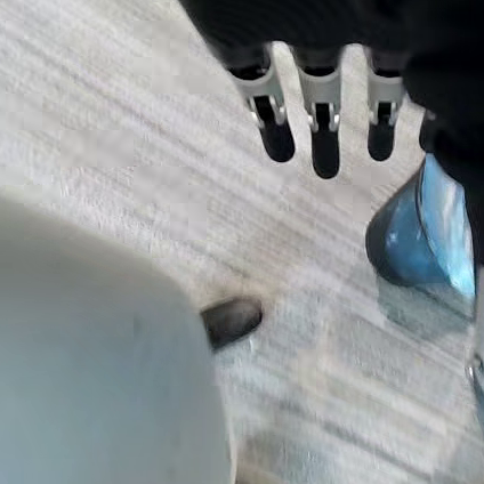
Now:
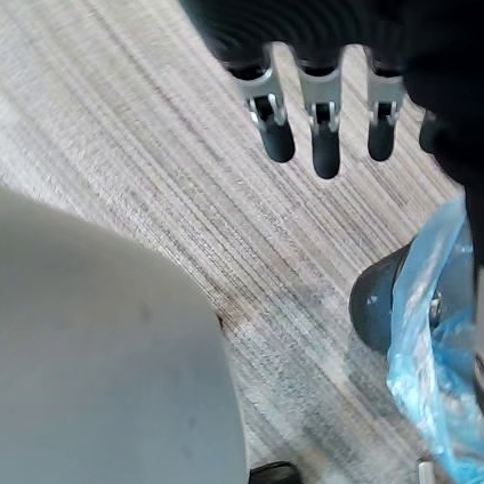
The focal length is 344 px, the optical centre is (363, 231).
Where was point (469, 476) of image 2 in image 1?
out of view
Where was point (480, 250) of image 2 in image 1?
on the gripper
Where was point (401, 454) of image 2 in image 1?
[446, 363]
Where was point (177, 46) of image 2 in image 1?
[119, 51]
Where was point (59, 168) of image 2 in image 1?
[53, 206]
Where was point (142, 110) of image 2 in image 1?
[110, 126]
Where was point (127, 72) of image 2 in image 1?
[79, 92]
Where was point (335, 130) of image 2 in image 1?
on the gripper
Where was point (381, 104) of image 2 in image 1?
on the gripper
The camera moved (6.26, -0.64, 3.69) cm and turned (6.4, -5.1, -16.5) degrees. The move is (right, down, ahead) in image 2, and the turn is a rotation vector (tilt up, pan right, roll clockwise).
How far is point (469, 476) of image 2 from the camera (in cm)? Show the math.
Same point in image 1: out of view, so can't triangulate
Estimated depth ≈ 25.1 cm
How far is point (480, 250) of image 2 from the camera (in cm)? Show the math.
Same point in image 1: it moves with the camera, so can't triangulate
Estimated depth ≈ 6.9 cm
